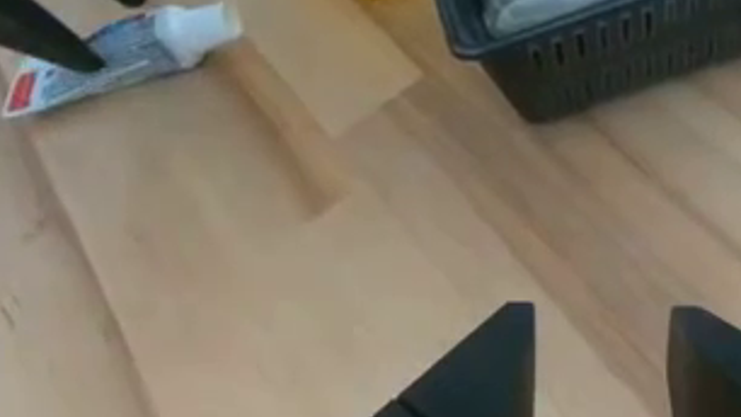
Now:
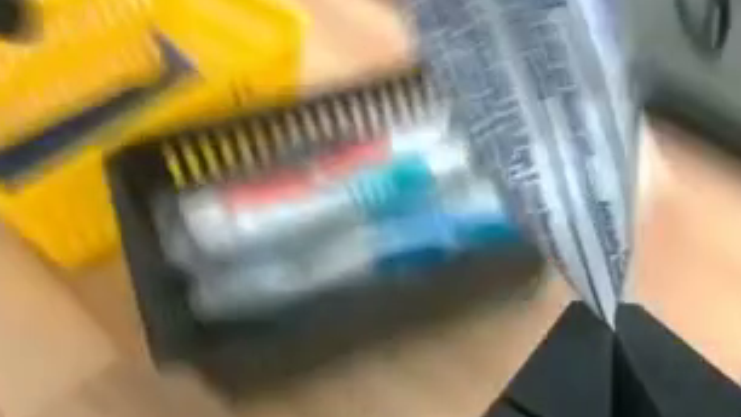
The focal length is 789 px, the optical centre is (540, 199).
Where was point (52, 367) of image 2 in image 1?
[362, 87]
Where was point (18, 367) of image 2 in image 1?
[334, 86]
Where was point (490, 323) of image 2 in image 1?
out of view
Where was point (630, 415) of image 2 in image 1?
on the gripper
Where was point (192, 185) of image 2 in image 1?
out of view
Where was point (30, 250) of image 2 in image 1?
out of view
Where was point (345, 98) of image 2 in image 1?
out of view
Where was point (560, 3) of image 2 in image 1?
out of view
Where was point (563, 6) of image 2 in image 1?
out of view
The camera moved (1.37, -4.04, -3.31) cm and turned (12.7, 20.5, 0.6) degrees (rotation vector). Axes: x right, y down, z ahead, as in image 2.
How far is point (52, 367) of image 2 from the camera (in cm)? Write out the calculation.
Match in image 1: (362, 87)
Lens distortion: small
With the camera's turn undone = (362, 87) rotated by (-12.7, -20.5, -0.6) degrees = (25, 265)
Disparity in y = 265 - 367 = -102 px
Pixels from centre = 265 - 199 = 66 px
Depth = (focal length * move down - pixels from centre * move ahead) / disparity = (789 * (-4.04) - 66 * (-3.31)) / (-102) = (-3187.56 - (-218.46)) / (-102) = -2969.1 / (-102) = 29.1 cm
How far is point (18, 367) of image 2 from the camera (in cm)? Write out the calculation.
Match in image 1: (334, 86)
Lens distortion: small
With the camera's turn undone = (334, 86) rotated by (-12.7, -20.5, -0.6) degrees = (-13, 264)
Disparity in y = 264 - 367 = -103 px
Pixels from centre = 264 - 199 = 65 px
Depth = (focal length * move down - pixels from centre * move ahead) / disparity = (789 * (-4.04) - 65 * (-3.31)) / (-103) = (-3187.56 - (-215.15)) / (-103) = -2972.41 / (-103) = 28.9 cm
